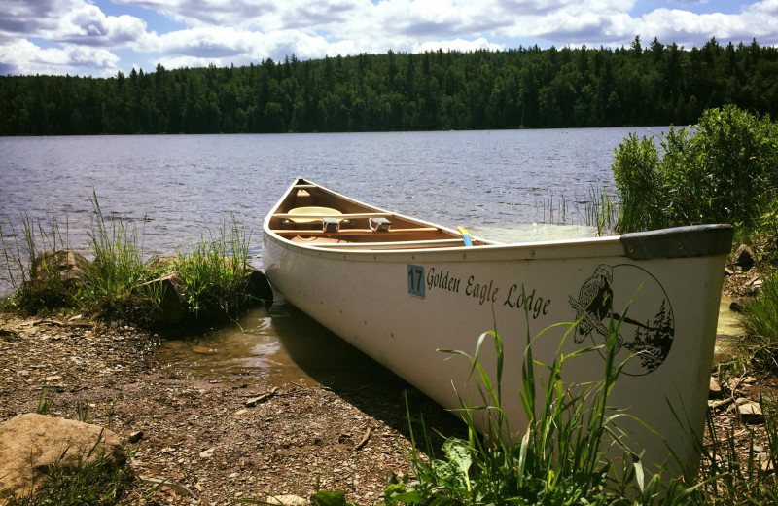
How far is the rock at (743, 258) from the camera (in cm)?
725.0
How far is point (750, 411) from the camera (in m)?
3.770
